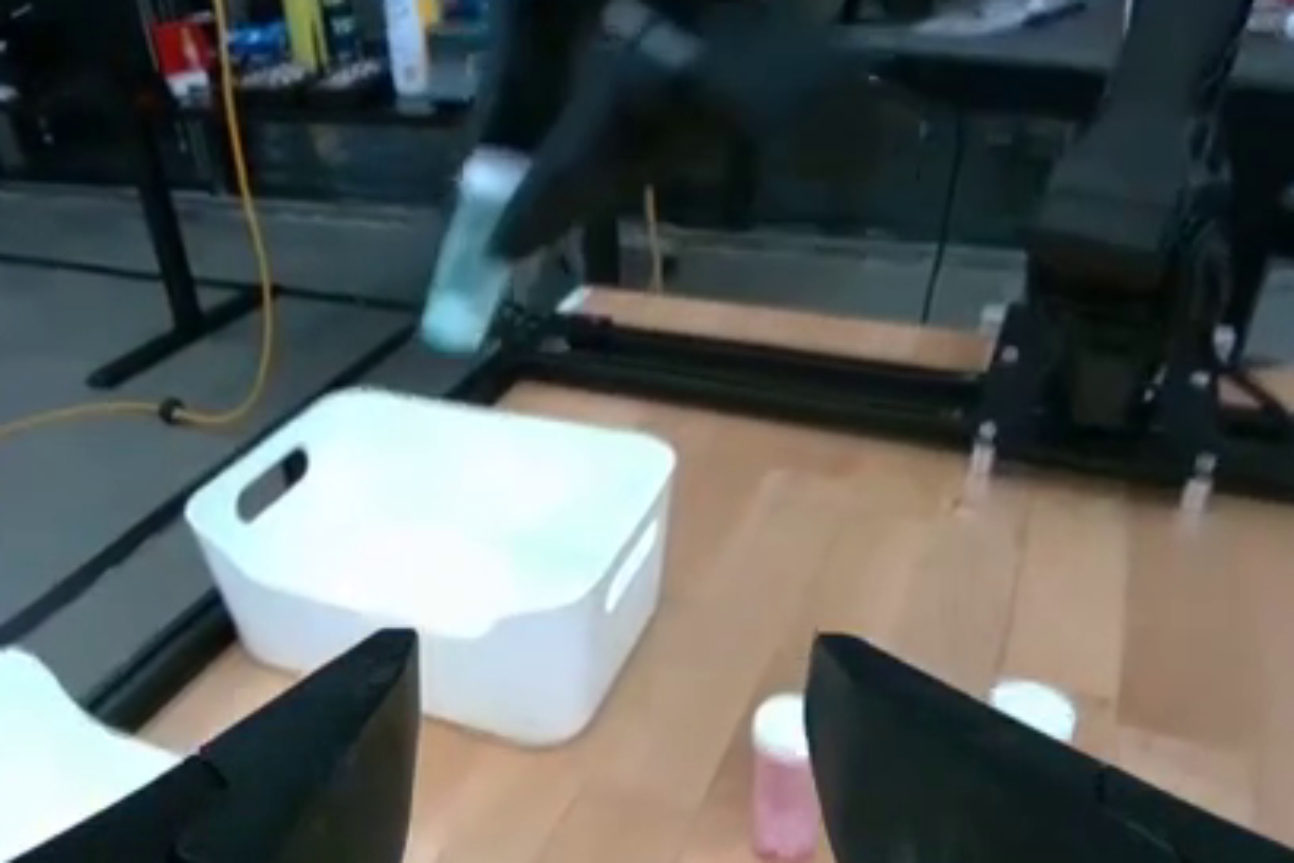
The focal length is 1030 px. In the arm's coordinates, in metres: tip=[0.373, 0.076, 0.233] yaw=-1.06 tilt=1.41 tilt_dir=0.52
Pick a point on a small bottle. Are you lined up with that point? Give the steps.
Small bottle: at (784, 788)
Spot straight below the gripper: below the picture
Error right in the picture ~ 0.074 m
Error up in the picture ~ 0.177 m
Picture right, in the arm's axes = (cos(yaw), sin(yaw)) = (cos(-1.06), sin(-1.06)) = (0.489, -0.872)
Picture up, in the arm's axes = (-sin(yaw), cos(yaw)) = (0.872, 0.489)
Move = error right * picture right + error up * picture up = 0.074 * (0.489, -0.872) + 0.177 * (0.872, 0.489) = (0.191, 0.022) m
New position = tip + move = (0.373, 0.076) + (0.191, 0.022) = (0.564, 0.098) m
Distance to move = sqrt(0.191**2 + 0.022**2) = 0.192 m
Lined up (within 0.02 m)? 0.192 >= 0.02, so no
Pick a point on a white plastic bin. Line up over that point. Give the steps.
White plastic bin: at (467, 525)
Spot straight below the gripper: below the picture
Error right in the picture ~ -0.048 m
Error up in the picture ~ 0.389 m
Picture right, in the arm's axes = (cos(yaw), sin(yaw)) = (cos(-1.06), sin(-1.06)) = (0.489, -0.872)
Picture up, in the arm's axes = (-sin(yaw), cos(yaw)) = (0.872, 0.489)
Move = error right * picture right + error up * picture up = -0.048 * (0.489, -0.872) + 0.389 * (0.872, 0.489) = (0.316, 0.232) m
New position = tip + move = (0.373, 0.076) + (0.316, 0.232) = (0.689, 0.308) m
Distance to move = sqrt(0.316**2 + 0.232**2) = 0.392 m
Lined up already (within 0.02 m)? 0.392 >= 0.02, so no
